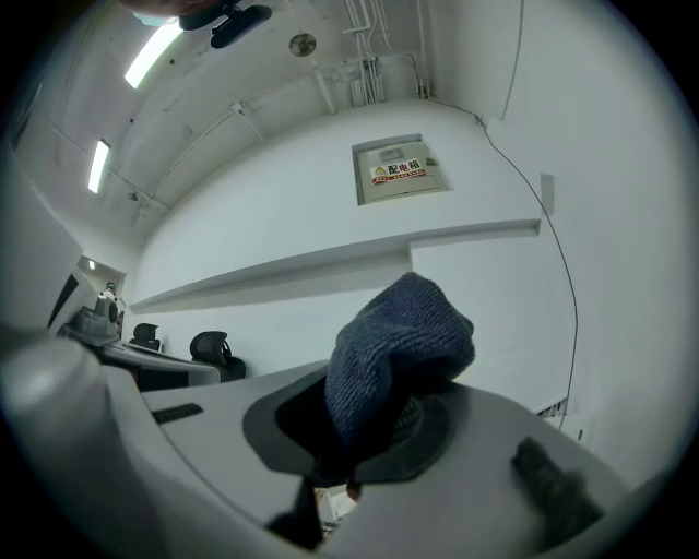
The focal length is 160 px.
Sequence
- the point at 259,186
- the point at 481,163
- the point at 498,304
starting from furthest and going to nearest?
the point at 259,186, the point at 481,163, the point at 498,304

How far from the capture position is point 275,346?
0.795m

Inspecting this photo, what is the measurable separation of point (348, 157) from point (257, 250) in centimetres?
76.2

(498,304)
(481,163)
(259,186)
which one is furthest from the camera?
(259,186)

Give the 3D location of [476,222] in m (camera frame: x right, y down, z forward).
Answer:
(0.503, -0.234, 0.554)

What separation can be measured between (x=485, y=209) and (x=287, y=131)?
1.864 meters

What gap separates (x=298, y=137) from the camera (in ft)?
3.782

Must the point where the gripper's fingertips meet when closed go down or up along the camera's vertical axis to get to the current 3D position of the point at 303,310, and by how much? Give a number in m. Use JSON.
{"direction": "down", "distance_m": 0.103}

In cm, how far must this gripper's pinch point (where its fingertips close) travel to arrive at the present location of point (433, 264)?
61.2

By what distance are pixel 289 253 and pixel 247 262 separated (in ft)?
0.929

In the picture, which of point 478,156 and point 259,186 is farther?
point 259,186

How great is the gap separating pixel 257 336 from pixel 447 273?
1.009 m

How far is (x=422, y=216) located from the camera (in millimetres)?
620

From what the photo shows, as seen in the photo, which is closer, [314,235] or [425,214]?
[425,214]

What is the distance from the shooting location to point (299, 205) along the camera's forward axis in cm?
82.2

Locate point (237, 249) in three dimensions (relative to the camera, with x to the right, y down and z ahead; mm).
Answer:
(-680, -182, 857)

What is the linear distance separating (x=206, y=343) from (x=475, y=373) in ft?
4.123

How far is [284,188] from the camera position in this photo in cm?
91.9

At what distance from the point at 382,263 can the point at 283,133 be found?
67.91 inches

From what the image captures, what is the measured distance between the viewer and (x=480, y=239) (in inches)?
23.17

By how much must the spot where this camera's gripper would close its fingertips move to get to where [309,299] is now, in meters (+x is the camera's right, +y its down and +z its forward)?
(-0.210, 0.048, 0.718)

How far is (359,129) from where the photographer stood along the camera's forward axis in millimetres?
962

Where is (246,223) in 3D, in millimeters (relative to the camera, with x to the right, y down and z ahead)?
(-672, -361, 914)

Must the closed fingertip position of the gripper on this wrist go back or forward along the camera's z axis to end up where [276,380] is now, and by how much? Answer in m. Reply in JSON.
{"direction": "back", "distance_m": 0.034}

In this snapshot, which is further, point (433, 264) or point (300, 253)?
point (300, 253)

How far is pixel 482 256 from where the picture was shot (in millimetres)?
570

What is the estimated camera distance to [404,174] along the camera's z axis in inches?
30.48
